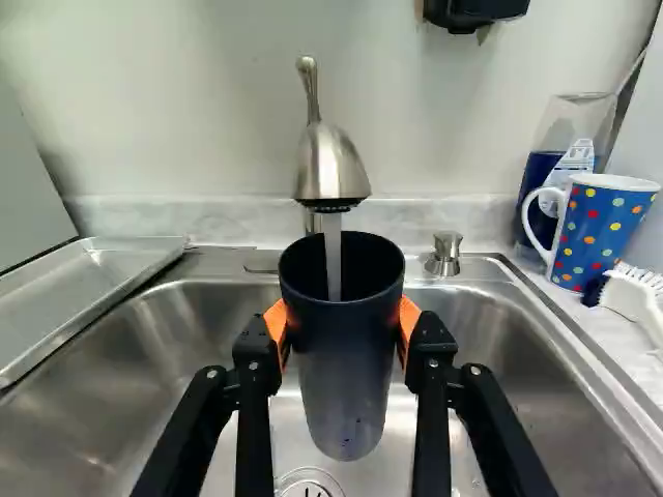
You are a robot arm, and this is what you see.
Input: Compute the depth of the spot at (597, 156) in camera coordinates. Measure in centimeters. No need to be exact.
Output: Looks like 32 cm.
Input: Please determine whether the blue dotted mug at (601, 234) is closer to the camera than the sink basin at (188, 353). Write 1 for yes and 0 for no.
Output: 1
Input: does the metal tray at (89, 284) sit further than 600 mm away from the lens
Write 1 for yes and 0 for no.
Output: 0
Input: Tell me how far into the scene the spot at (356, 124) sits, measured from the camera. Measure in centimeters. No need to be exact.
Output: I'd say 41 cm.
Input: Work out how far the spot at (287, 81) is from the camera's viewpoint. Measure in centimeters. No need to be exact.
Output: I'd estimate 38 cm.
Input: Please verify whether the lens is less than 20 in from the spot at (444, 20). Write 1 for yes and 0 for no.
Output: 1
